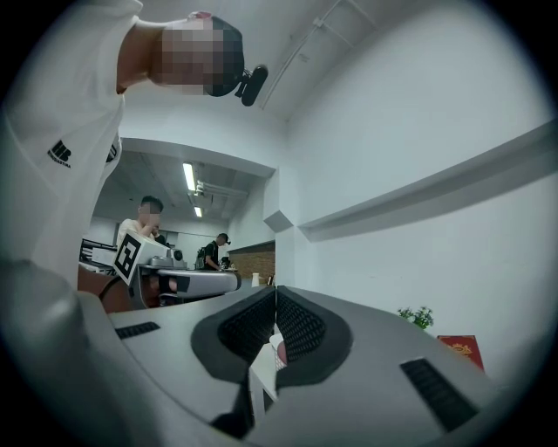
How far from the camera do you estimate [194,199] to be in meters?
4.166

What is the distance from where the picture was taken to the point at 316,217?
3.393ft

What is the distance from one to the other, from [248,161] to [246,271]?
9.418 ft

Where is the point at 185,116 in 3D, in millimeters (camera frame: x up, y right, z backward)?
(1177, -1042, -1073)

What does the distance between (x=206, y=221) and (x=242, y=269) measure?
366.7cm

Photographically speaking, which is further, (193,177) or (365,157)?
(193,177)

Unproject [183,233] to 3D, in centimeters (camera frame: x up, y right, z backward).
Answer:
(-66.8, -435.9, -536.1)

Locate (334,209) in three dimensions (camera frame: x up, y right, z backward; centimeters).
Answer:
(6.7, 41.3, -88.1)

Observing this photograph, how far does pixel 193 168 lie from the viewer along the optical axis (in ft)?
8.542

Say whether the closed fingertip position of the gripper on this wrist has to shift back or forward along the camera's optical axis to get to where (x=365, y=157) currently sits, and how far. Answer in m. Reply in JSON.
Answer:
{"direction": "forward", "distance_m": 0.578}

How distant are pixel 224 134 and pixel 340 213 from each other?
4.788 ft

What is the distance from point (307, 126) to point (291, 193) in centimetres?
86.3

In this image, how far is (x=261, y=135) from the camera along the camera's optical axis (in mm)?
1533

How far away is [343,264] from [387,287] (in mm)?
372

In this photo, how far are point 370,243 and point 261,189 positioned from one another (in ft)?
7.504

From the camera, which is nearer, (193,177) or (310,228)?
(310,228)

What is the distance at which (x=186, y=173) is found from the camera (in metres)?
2.635

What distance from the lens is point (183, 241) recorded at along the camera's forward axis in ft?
17.397

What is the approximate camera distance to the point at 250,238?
2869 millimetres

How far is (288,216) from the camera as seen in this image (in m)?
1.273

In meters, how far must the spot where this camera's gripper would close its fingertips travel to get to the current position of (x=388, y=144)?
0.917

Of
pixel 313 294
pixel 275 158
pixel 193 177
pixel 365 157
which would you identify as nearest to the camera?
pixel 313 294

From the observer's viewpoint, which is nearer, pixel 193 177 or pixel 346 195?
pixel 346 195

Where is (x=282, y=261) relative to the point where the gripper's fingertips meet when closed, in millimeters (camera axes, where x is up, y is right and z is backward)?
(-402, 78, -1260)

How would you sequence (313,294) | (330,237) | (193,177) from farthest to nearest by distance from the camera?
(193,177)
(330,237)
(313,294)

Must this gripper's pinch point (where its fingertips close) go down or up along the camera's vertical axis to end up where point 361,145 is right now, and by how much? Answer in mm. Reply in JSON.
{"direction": "up", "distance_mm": 550}

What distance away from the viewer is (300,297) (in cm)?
8.7
